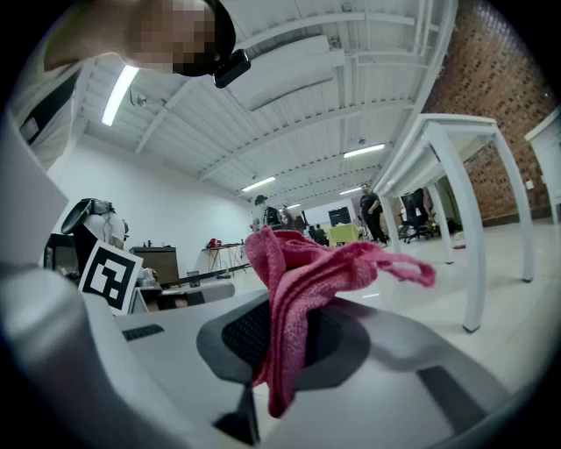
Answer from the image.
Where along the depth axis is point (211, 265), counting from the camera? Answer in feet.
10.5
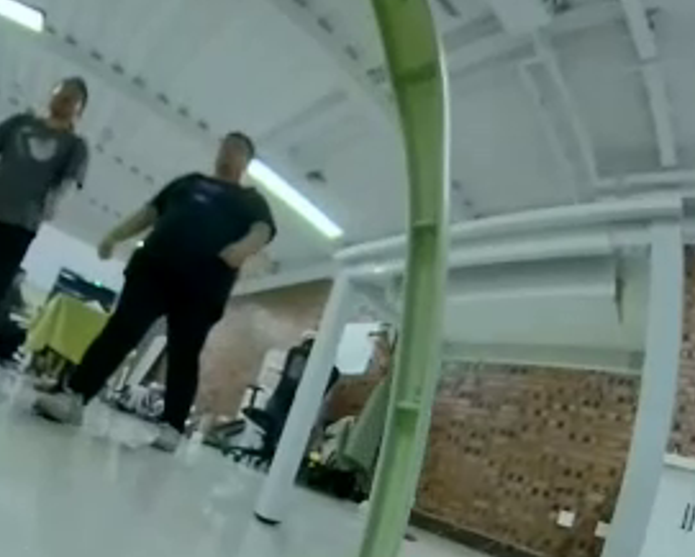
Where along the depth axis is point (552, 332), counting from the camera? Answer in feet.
3.2
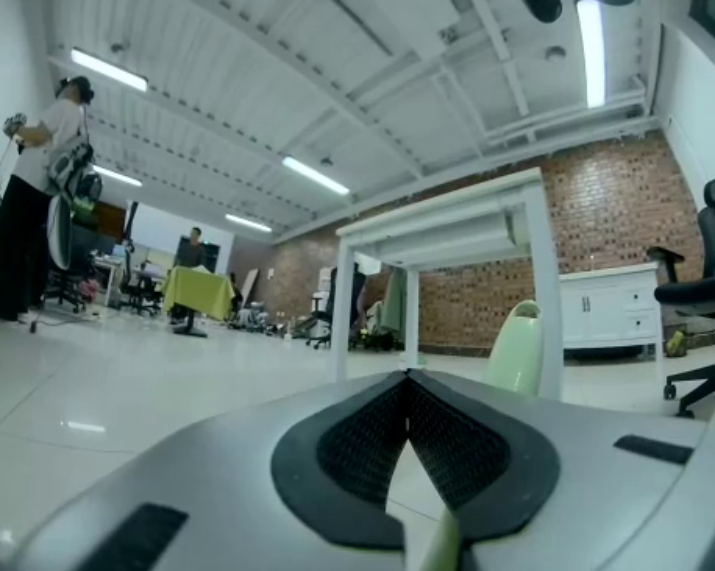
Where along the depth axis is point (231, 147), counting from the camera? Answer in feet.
11.0
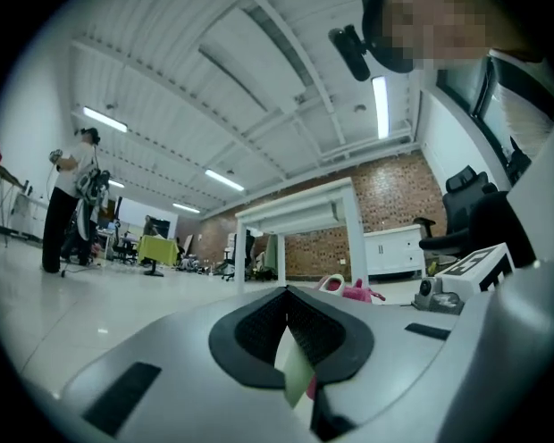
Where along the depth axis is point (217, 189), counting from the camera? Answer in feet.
14.8
